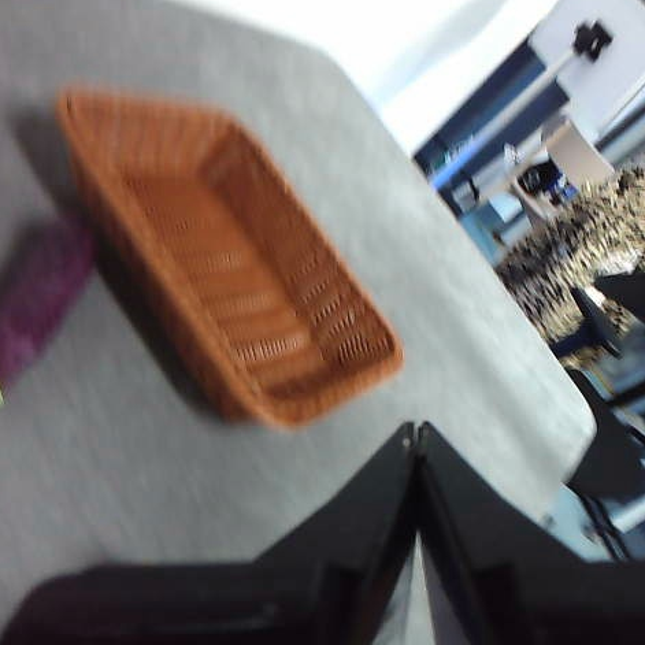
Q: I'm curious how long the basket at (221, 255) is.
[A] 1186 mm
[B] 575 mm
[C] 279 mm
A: C
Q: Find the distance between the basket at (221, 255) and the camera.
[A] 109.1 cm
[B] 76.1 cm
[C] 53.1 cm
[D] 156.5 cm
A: C
